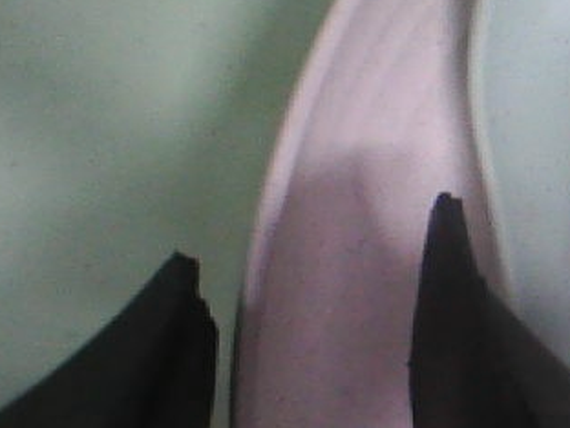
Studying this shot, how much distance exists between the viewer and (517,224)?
15.5 cm

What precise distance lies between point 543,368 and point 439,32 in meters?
0.074

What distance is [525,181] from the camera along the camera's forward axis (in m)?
0.155

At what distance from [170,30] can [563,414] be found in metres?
0.082

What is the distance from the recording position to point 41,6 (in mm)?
129

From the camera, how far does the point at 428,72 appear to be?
0.150 m

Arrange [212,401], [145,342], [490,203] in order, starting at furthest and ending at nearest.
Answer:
1. [490,203]
2. [212,401]
3. [145,342]

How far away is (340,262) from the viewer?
0.146m

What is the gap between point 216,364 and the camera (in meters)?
0.136

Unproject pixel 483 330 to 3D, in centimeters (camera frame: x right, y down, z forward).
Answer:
(2.3, 1.3, 10.3)

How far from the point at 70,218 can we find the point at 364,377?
0.054 metres

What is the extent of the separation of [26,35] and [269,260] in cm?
4.8

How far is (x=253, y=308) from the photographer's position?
13.5 centimetres

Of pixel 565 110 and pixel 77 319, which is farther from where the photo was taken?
pixel 565 110

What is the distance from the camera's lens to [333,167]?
144 millimetres

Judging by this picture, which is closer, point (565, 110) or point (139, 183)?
point (139, 183)

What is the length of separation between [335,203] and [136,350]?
55 mm

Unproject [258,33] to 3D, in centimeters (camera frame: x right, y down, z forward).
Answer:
(-0.4, -2.9, 14.2)

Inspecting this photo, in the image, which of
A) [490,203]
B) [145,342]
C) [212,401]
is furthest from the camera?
[490,203]

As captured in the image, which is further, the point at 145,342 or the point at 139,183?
the point at 139,183

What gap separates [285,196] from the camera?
0.138 metres

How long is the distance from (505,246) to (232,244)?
48 millimetres

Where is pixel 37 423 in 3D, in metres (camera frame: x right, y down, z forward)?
(-0.022, 0.018, 0.083)
